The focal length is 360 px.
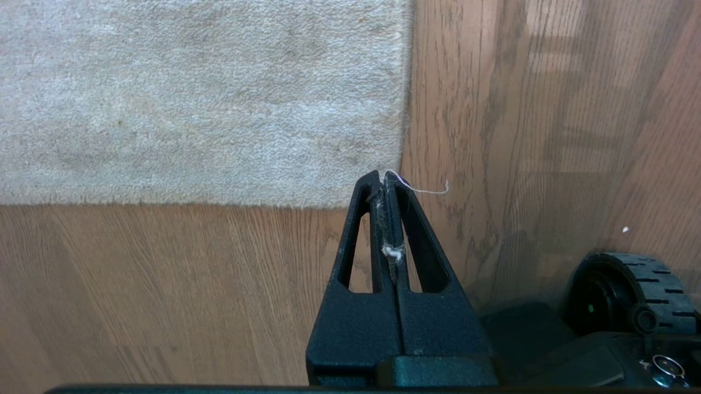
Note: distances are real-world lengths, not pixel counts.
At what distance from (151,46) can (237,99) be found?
4.19 inches

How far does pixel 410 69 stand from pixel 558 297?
0.407 meters

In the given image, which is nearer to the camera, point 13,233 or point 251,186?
point 251,186

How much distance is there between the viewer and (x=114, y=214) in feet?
1.672

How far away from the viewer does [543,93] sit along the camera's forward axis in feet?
1.320

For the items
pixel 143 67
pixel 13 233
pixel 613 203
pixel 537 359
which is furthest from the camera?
pixel 13 233

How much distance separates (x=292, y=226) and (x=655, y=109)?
18.31 inches

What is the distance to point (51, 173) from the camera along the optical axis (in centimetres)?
47.6

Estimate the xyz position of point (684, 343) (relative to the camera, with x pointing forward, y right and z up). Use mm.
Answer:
(330, 313, -131)

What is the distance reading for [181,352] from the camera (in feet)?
2.060

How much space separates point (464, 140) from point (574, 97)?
12.9 cm

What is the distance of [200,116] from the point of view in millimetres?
421

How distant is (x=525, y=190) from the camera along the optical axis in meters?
0.458

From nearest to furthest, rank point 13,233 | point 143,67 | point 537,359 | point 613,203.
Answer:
point 537,359 → point 143,67 → point 613,203 → point 13,233

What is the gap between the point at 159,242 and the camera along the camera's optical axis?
1.719ft

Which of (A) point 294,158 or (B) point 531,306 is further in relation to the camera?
(B) point 531,306

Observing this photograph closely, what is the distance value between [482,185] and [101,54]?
1.572 feet

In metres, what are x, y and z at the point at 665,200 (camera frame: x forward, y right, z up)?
(0.454, 0.406, 0.004)

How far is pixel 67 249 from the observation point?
544 millimetres

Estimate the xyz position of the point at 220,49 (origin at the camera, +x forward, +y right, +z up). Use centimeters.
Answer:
(38.6, -14.4, 16.9)

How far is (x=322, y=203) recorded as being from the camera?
1.461ft

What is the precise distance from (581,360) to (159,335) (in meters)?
0.625

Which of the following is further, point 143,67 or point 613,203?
point 613,203
